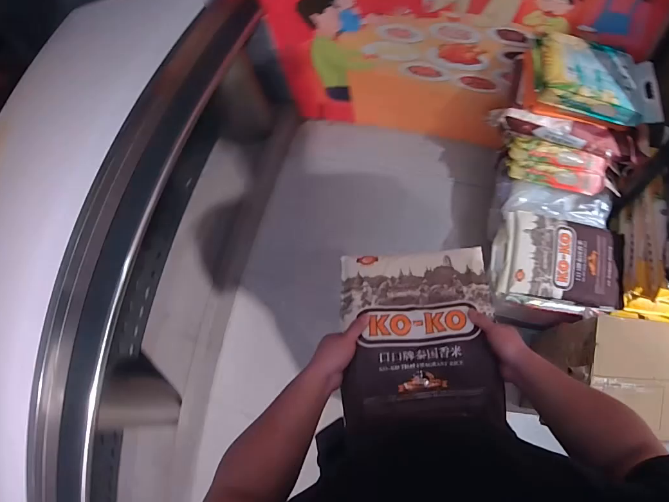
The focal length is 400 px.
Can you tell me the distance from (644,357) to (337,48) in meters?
1.52

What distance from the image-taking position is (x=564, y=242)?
44.30 inches

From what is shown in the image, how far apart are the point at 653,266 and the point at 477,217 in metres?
1.02

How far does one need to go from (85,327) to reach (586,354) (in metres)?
1.29

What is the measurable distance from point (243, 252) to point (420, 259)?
4.007 ft

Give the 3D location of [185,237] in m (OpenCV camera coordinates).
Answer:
(-0.702, -0.059, 1.757)

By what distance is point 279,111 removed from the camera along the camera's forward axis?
192.0 cm

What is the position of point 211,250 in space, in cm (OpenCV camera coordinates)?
(-56.7, 0.0, 175.1)

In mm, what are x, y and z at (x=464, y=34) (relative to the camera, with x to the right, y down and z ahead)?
(428, -769, 1186)

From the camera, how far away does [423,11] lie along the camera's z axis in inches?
44.67

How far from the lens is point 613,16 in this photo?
2.788 feet

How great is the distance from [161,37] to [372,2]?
2.392 feet

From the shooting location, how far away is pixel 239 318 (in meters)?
1.71

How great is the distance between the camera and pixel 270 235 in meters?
1.81

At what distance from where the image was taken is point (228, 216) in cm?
180.6

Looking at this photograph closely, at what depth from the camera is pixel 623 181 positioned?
1122mm

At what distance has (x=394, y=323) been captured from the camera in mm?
646
